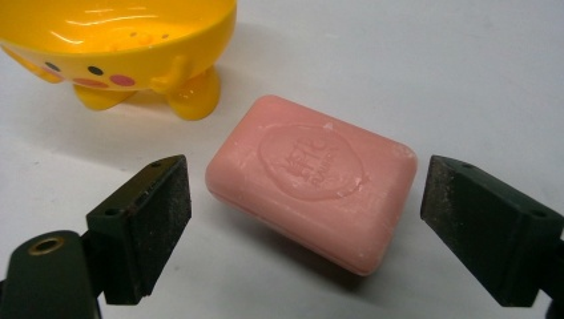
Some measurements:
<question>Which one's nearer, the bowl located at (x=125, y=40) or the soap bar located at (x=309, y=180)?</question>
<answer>soap bar</answer>
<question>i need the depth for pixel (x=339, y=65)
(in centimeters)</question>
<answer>17.4</answer>
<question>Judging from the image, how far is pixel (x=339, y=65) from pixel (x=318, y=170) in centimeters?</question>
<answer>8.8</answer>
